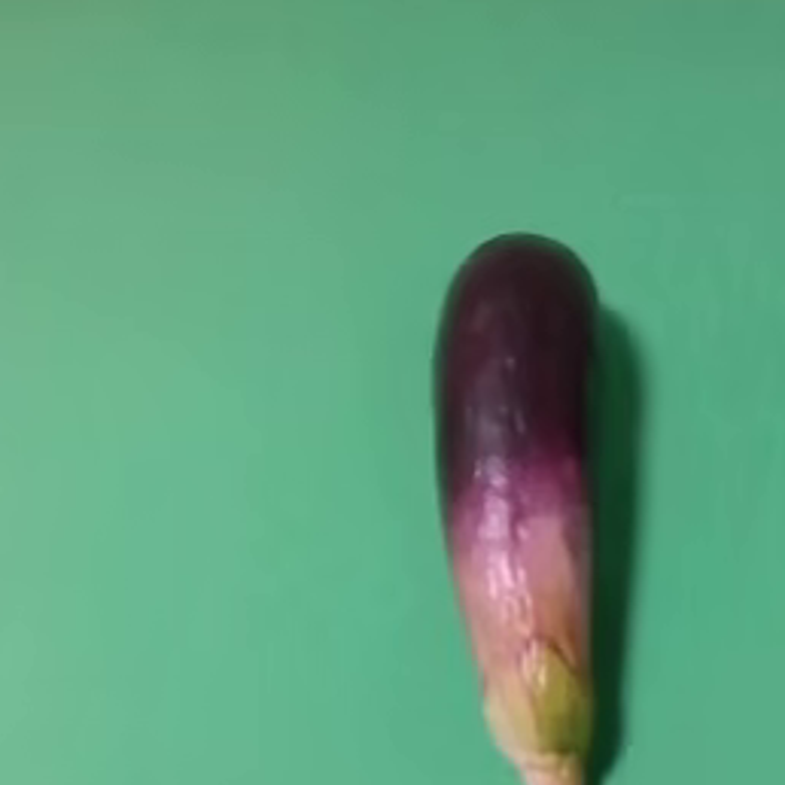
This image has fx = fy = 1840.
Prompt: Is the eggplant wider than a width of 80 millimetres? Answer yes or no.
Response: No

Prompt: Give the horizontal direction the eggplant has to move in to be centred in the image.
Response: Left

